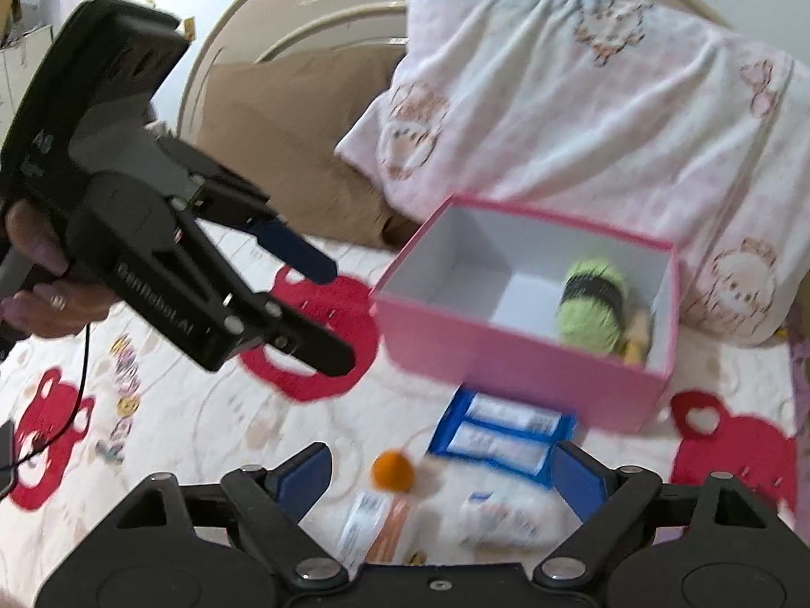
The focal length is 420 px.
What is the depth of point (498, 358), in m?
0.377
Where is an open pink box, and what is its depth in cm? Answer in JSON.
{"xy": [501, 353], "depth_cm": 36.8}
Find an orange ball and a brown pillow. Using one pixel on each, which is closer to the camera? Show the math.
Orange ball: pixel (392, 471), depth ≈ 34.7 cm
Brown pillow: pixel (278, 136), depth ≈ 60.9 cm
Comparison: 34.7 < 60.9
Closer: orange ball
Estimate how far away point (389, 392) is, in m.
0.451
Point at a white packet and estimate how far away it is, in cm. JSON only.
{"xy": [504, 521], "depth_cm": 32.5}
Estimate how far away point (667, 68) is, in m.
0.327
